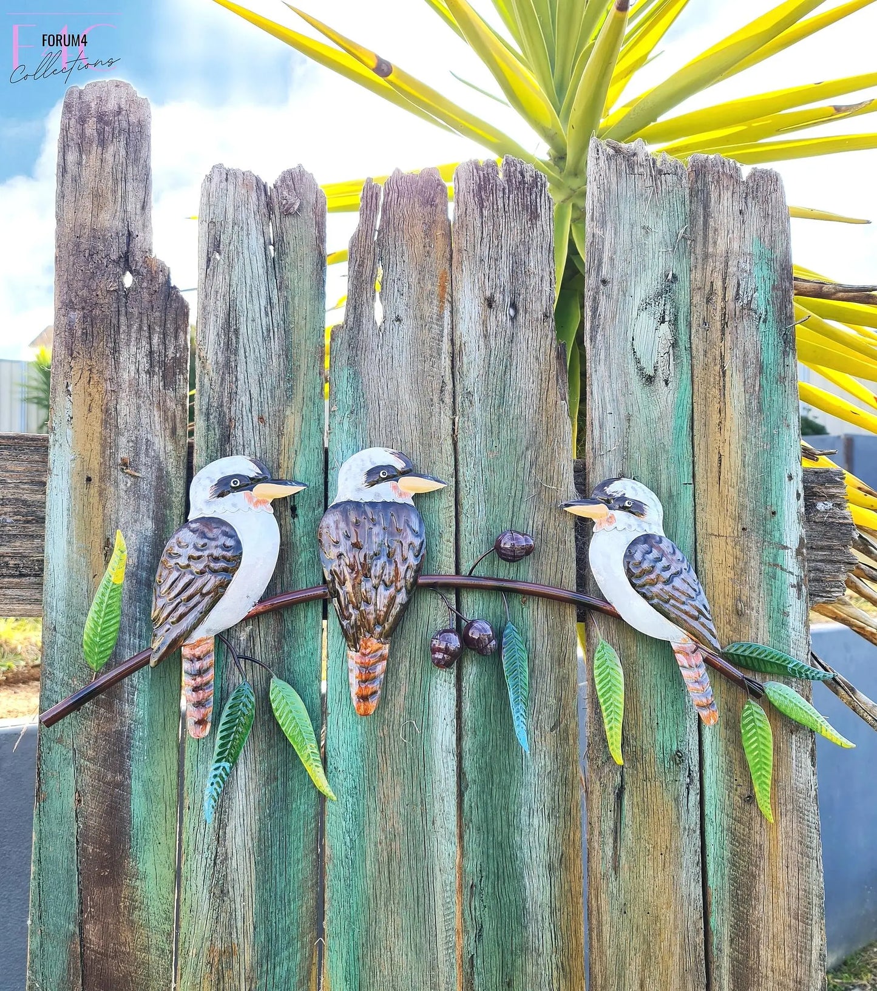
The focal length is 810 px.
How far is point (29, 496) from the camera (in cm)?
86.1
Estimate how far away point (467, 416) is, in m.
0.88
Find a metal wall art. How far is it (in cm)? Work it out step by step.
Location: (385, 590)
Edge pixels: (100, 584), (831, 673)
Apparent size = √((831 - 100)² + (673 - 584)²) = 736 px
Real size ≈ 75.0 cm
Distance = focal length × real size / apparent size = 810 × 75.0 / 736 = 82.5 cm
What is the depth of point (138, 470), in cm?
84.1
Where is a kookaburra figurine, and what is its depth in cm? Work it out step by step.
Location: (215, 571)
Edge pixels: (189, 735), (249, 458)
Apparent size = √((249 - 189)² + (735 - 458)²) = 283 px
Real size ≈ 28.3 cm
Distance = focal length × real size / apparent size = 810 × 28.3 / 283 = 81.0 cm
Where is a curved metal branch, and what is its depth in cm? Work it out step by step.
Location: (426, 580)
Edge pixels: (40, 718), (753, 679)
Apparent size = √((753 - 40)² + (718 - 679)²) = 714 px
Real size ≈ 73.8 cm
Distance = focal length × real size / apparent size = 810 × 73.8 / 714 = 83.7 cm
